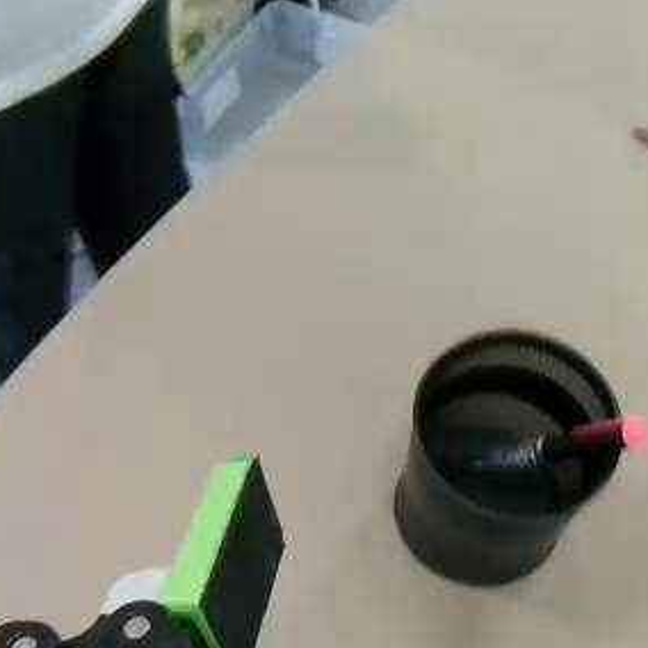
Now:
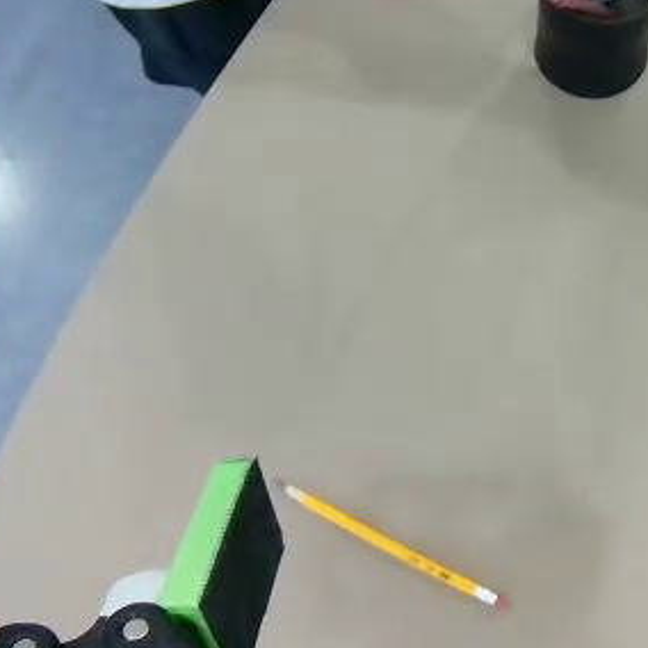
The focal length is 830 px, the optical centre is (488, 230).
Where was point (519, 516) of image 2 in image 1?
out of view
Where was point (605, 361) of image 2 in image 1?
out of view
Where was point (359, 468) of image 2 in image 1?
out of view
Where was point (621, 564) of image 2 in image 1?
out of view
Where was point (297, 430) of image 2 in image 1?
out of view
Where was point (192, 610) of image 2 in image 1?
on the gripper
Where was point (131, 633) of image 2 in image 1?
on the gripper
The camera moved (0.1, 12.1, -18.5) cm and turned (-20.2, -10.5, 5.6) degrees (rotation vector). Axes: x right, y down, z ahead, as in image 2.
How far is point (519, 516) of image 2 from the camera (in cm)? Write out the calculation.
In image 1: out of view, so can't triangulate
Depth ≈ 49.1 cm
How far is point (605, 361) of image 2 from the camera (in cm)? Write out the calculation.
In image 1: out of view, so can't triangulate
Depth ≈ 52.0 cm
